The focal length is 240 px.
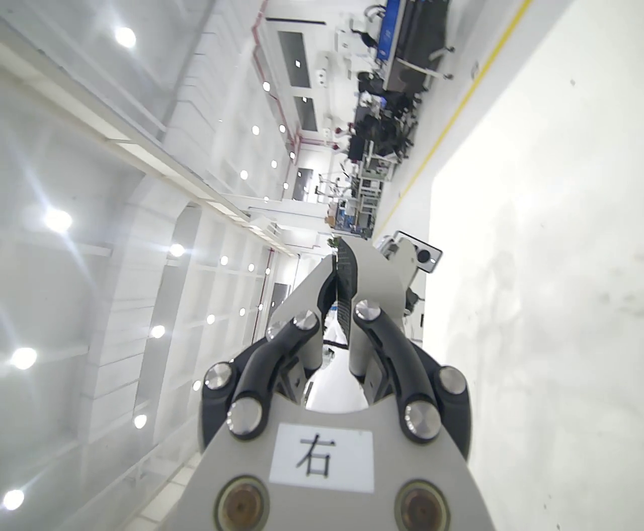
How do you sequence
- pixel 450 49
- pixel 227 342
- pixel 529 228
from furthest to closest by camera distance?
pixel 227 342 > pixel 450 49 > pixel 529 228

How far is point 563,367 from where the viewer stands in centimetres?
20.6

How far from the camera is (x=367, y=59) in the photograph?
11.996 ft

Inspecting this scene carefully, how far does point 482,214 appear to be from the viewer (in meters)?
0.382

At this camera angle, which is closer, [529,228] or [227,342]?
[529,228]

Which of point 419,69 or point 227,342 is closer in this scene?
point 419,69

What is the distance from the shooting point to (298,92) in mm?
5892

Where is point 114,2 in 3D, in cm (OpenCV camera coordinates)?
(-232.4, -275.1, 231.3)

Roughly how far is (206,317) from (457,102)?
5.218 m

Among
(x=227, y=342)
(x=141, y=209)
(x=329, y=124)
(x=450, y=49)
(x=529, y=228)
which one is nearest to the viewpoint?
(x=529, y=228)

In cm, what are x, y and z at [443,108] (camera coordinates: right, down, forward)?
(138.7, -163.9, 273.0)

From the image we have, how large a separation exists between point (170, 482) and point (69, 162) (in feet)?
16.156

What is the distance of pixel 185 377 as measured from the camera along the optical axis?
4343mm

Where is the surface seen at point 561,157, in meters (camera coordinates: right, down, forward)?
(0.249, -0.096, 0.237)

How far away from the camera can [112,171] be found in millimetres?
2746

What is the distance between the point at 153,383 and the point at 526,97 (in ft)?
16.475

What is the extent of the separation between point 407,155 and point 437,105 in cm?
136.8

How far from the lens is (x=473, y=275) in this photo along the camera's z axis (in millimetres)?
385

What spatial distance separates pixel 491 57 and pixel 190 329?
5.385 m

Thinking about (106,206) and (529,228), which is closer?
(529,228)

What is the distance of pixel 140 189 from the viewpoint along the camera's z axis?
304.5 cm

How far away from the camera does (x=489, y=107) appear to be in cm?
170.6

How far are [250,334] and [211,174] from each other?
4.125 meters
